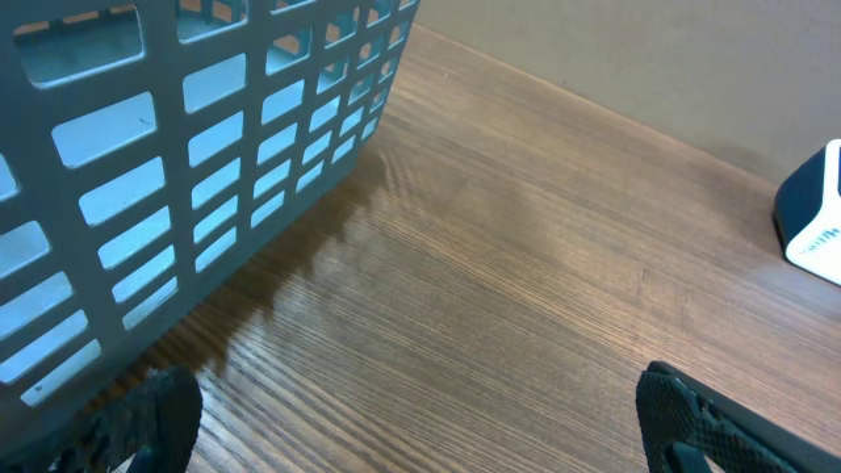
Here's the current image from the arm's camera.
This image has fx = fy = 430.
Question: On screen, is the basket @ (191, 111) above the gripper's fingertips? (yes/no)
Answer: Yes.

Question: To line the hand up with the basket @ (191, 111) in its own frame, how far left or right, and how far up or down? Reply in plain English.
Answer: To line the gripper up with the basket @ (191, 111) in its own frame, it should move 2.8 in to the left and 1.9 in up.

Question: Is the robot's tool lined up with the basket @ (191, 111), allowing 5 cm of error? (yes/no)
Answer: No

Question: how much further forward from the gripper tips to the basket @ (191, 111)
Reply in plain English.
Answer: Moving straight along its axis, the tool tip reaches the level of the basket @ (191, 111) after 2.6 in.

